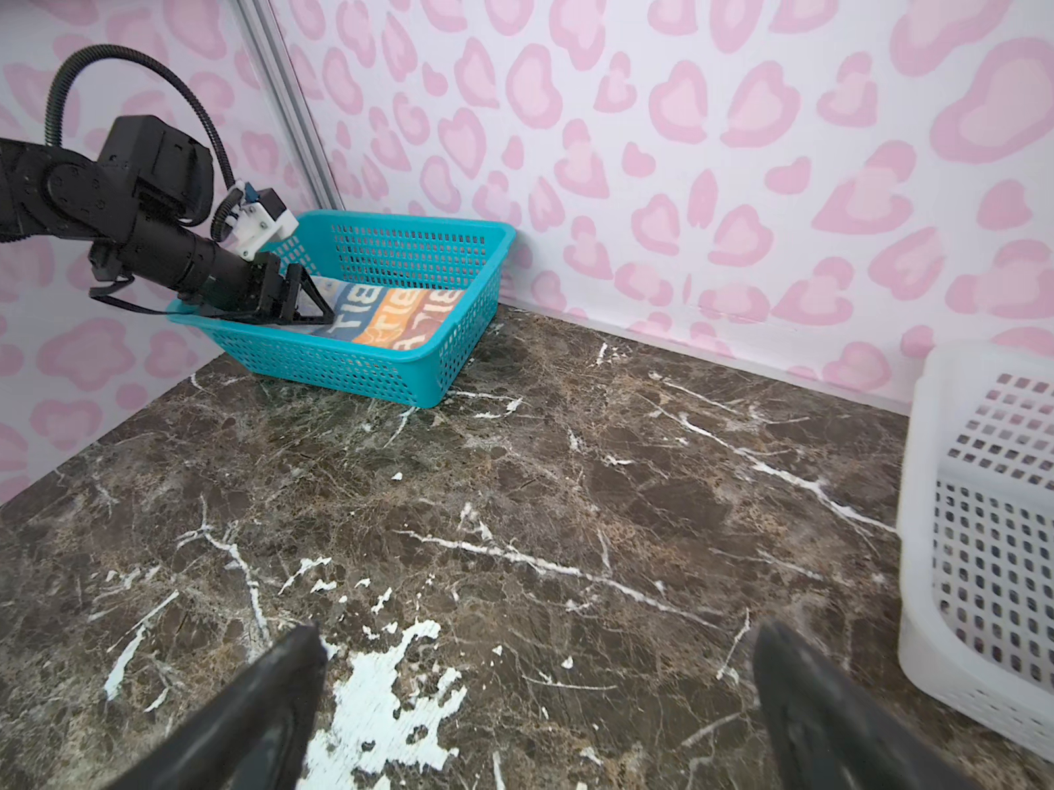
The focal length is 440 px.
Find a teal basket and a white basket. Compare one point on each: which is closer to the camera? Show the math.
Teal basket: at (391, 251), depth ≈ 65.1 cm
White basket: at (1037, 459), depth ≈ 34.4 cm
Comparison: 34.4 < 65.1
Closer: white basket
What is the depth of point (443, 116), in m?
0.549
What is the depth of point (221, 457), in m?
0.484
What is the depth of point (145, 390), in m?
0.610
